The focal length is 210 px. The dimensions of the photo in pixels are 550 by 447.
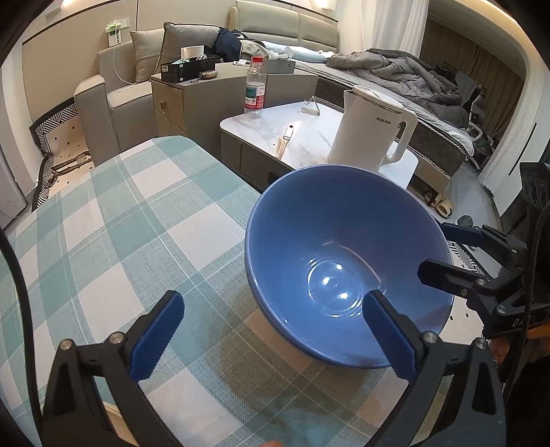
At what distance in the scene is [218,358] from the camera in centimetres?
16.0

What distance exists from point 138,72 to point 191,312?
1.702 metres

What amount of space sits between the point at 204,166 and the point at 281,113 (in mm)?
553

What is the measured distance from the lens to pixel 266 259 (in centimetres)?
14.8

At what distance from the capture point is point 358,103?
1.281 feet

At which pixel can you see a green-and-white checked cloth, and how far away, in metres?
[136,225], 0.238 metres

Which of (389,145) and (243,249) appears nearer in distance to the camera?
(243,249)

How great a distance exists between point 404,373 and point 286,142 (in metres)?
0.597

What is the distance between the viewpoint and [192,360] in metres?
0.154

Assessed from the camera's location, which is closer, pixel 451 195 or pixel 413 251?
pixel 413 251

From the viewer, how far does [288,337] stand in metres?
0.096

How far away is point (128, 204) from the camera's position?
257 mm

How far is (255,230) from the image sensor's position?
0.140m

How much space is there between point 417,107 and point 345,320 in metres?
1.415

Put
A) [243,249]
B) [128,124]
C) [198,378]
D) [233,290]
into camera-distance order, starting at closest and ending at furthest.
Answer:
1. [198,378]
2. [233,290]
3. [243,249]
4. [128,124]

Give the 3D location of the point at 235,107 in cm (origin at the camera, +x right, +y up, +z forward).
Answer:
(-14.8, 43.9, 71.2)

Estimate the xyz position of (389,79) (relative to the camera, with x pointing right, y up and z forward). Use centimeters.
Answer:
(104.5, 132.5, 141.4)

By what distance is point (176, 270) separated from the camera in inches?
8.24
